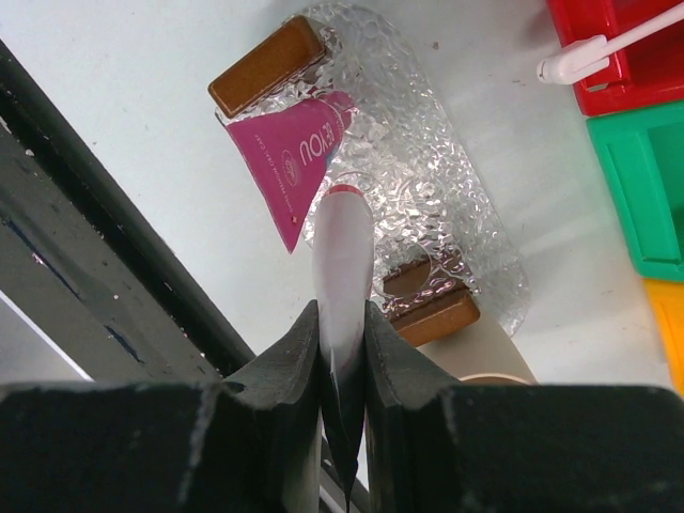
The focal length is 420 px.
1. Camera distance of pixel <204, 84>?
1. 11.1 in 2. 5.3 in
1. 11.1 in
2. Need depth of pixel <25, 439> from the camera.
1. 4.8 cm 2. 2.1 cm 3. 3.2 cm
3. 3.2 cm
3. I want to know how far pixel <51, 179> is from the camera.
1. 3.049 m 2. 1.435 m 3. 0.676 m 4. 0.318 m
4. 0.318 m
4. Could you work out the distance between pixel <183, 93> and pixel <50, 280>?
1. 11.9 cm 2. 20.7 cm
2. 20.7 cm
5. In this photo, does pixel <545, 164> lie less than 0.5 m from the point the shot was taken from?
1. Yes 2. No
1. Yes
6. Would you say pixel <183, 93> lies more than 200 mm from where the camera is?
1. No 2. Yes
2. Yes
